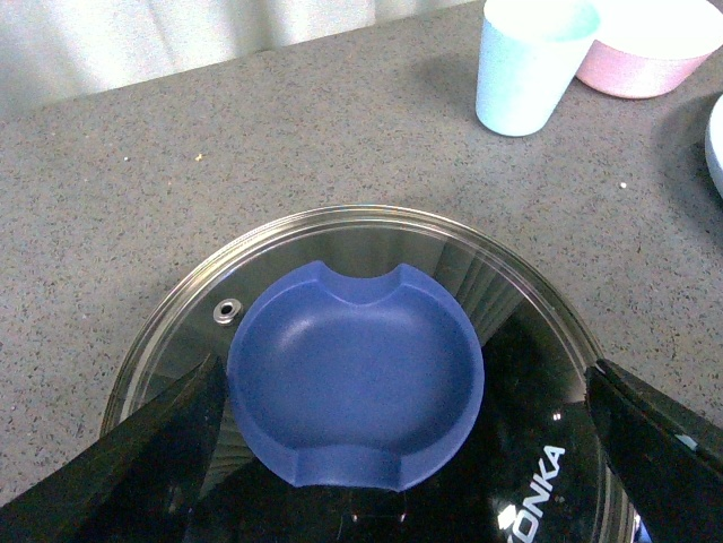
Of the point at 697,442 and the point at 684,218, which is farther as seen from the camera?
the point at 684,218

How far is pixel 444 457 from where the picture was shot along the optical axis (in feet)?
0.31

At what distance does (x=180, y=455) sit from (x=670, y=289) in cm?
29.1

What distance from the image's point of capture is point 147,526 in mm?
72

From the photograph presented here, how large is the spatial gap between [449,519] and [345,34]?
0.43 meters

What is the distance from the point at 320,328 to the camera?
11.7 cm

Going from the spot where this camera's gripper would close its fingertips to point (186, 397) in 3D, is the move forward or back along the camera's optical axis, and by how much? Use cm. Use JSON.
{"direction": "back", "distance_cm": 1.8}

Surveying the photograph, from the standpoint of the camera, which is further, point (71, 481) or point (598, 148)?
point (598, 148)

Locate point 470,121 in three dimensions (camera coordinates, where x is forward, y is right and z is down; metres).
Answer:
(0.356, 0.087, -0.124)

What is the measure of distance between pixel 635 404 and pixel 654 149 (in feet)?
1.08

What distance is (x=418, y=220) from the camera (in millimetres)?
194

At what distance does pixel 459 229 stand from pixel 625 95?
0.28m

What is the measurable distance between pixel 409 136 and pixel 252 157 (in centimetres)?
12.0

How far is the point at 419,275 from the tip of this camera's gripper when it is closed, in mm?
28

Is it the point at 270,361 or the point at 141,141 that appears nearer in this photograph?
the point at 270,361

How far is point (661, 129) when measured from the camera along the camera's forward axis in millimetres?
351

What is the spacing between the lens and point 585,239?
0.29 metres

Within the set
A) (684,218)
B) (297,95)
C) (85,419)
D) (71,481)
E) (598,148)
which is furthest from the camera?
(297,95)

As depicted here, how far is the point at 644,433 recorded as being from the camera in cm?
8.2

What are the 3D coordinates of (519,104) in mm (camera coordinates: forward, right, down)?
(316, 112, -123)

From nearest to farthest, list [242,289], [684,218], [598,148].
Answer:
[242,289] < [684,218] < [598,148]

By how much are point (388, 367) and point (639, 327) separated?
20.9cm

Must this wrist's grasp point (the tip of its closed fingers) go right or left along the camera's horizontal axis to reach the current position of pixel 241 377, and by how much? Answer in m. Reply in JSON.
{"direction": "left", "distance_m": 0.037}

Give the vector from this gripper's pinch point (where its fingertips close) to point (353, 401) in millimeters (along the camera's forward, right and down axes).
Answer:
(7, -11, 8)

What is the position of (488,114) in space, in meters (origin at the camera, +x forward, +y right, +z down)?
(0.338, 0.096, -0.123)

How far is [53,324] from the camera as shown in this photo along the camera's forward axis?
261mm

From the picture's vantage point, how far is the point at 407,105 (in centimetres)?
36.8
